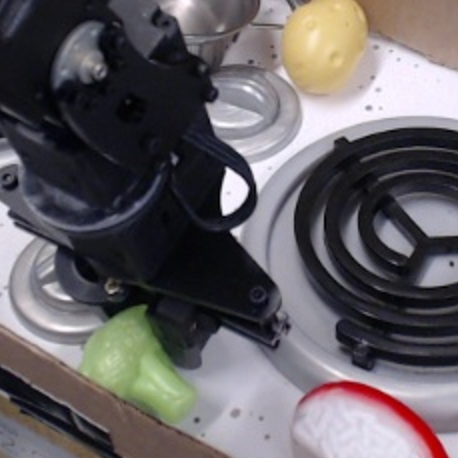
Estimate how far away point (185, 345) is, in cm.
37.7
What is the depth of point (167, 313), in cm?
36.9
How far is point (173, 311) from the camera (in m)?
0.369
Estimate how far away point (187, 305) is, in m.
0.369
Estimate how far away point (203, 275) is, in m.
0.359
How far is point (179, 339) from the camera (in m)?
0.375
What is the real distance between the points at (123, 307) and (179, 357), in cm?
2.8
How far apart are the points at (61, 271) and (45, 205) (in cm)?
6.4
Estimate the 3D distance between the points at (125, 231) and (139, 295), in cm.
10.3
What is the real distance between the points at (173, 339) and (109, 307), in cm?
3.4
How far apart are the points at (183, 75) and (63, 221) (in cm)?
5.3
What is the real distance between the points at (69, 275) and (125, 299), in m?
0.035
